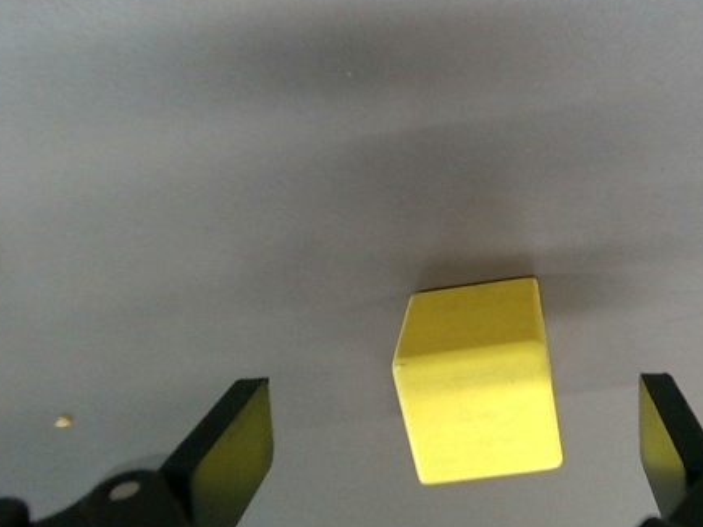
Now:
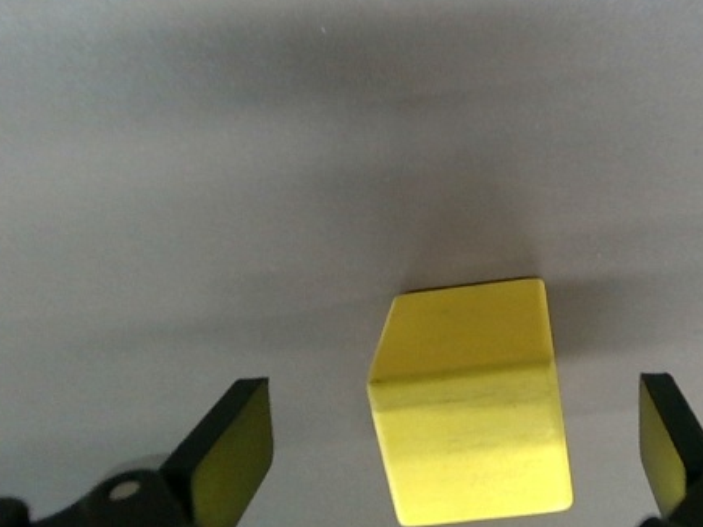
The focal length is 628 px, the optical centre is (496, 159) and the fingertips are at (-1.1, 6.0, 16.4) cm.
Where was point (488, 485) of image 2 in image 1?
[493, 448]
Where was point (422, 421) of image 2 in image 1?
[438, 395]
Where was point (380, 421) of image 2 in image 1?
[403, 395]
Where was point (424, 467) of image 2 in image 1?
[440, 434]
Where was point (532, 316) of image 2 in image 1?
[528, 310]
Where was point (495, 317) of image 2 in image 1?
[497, 311]
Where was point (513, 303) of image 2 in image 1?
[511, 299]
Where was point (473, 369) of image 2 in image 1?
[479, 353]
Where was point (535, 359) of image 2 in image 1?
[531, 346]
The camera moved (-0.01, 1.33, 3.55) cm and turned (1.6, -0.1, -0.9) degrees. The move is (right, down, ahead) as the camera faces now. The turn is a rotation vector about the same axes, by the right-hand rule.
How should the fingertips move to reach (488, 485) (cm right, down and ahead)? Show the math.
Same point in image 1: (493, 448)
Lens distortion: small
Corrected for the turn = (493, 448) rotated by (-1.6, 0.1, 0.9) degrees = (489, 469)
Parallax in y = 469 - 485 = -16 px
Pixels from centre = 469 - 159 = 310 px
Depth = (focal length · move down - pixels from centre · move ahead) / parallax = (628 · 1.33 - 310 · 3.55) / (-16) = (835.24 - 1100.5) / (-16) = -265.26 / (-16) = 16.6 cm
Right of the camera = (x - centre x) · depth / focal length = (488 - 496) · 16.6 / 628 = -0.2 cm
Down from the camera = (y - centre y) · depth / focal length = (485 - 159) · 16.6 / 628 = 8.6 cm
From the fingertips = (right, down, depth) - fingertips = (-0.2, 8.6, 16.6) - (-1.1, 6.0, 16.4) = (0.9, 2.6, 0.2) cm
Would closing now pinch that exact spot? no
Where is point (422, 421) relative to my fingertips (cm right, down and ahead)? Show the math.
Same point in image 1: (438, 395)
Lens distortion: small
Corrected for the turn = (438, 395) rotated by (-1.6, 0.1, 0.9) degrees = (435, 414)
Parallax in x = 435 - 422 = 13 px
Pixels from centre = 435 - 496 = -61 px
Depth = (focal length · move right - pixels from centre · move ahead) / parallax = (628 · (-0.01) - (-61) · 3.55) / 13 = (-6.28 - (-216.55)) / 13 = 210.27 / 13 = 16.2 cm
Right of the camera = (x - centre x) · depth / focal length = (422 - 496) · 16.2 / 628 = -1.9 cm
Down from the camera = (y - centre y) · depth / focal length = (421 - 159) · 16.2 / 628 = 6.8 cm
From the fingertips = (right, down, depth) - fingertips = (-1.9, 6.8, 16.2) - (-1.1, 6.0, 16.4) = (-0.8, 0.8, -0.2) cm
Would closing now pinch that exact spot? yes
